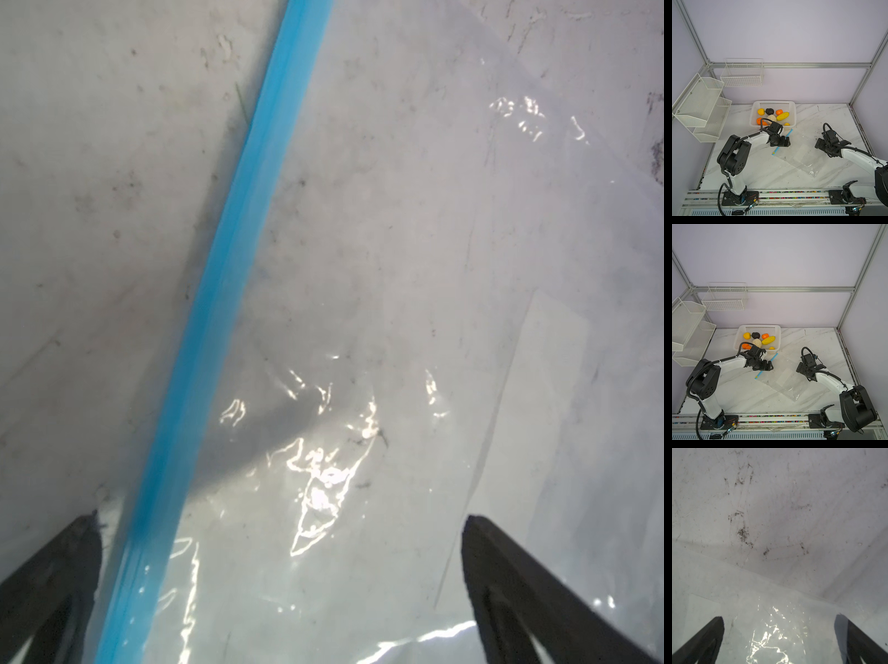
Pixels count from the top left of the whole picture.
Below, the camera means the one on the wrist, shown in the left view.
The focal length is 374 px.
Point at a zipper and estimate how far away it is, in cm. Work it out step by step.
Pixel: (218, 288)
Opposite edges: (187, 324), (230, 336)
Span in pixels = √((230 − 187)² + (336 − 324)²) = 45 px
Real span ≈ 1.2 cm
Distance = focal length × real span ÷ span in pixels = 374 × 1.2 ÷ 45 = 10.0 cm
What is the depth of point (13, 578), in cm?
7.2
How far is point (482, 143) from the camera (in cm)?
13.7
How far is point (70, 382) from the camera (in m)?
0.09
